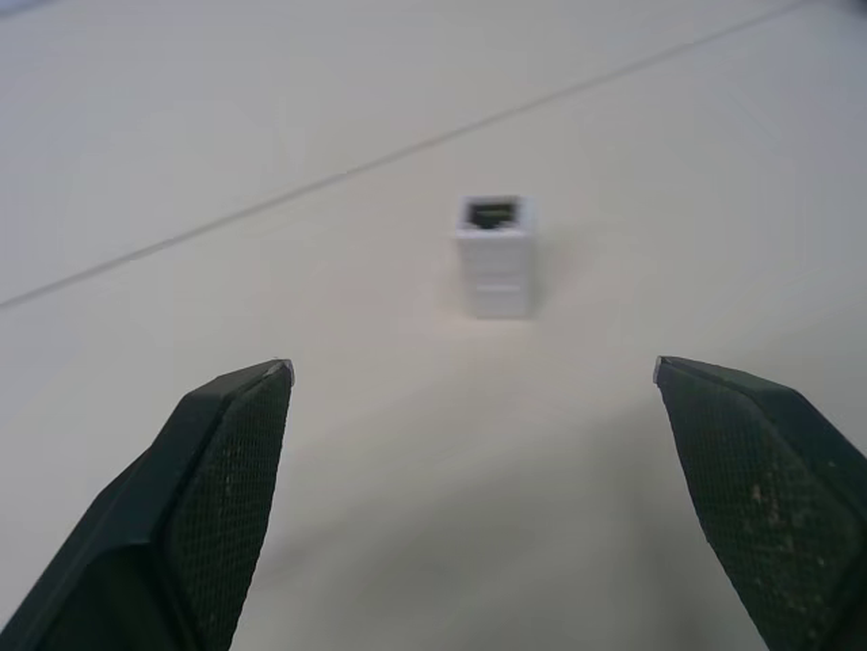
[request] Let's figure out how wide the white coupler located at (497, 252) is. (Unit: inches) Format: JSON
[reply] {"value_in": 0.8}
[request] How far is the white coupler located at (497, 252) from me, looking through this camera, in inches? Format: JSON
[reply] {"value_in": 5.7}
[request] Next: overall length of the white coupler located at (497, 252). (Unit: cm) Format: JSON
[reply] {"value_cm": 3.6}
